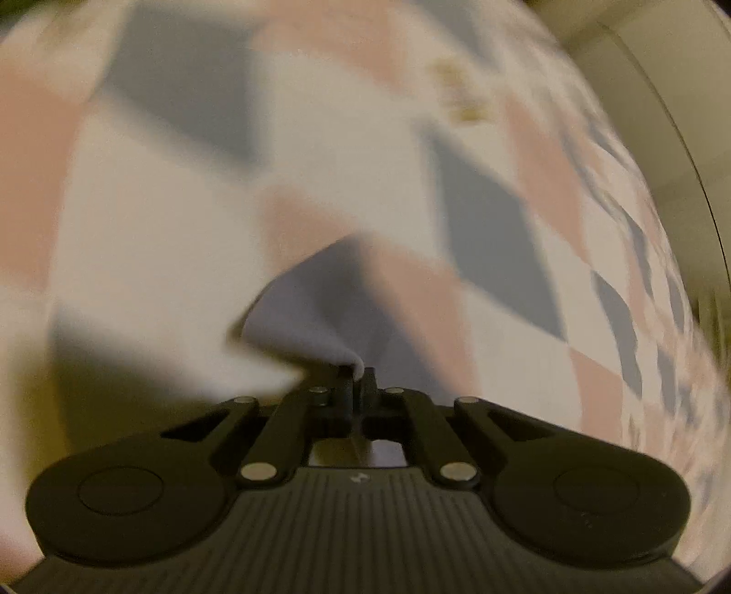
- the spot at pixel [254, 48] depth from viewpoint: 18 centimeters
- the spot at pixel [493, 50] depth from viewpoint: 33 centimeters
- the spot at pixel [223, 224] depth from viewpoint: 16 centimeters
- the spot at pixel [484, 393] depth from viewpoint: 21 centimeters
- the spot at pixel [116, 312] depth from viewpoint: 13 centimeters
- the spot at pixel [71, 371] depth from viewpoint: 11 centimeters
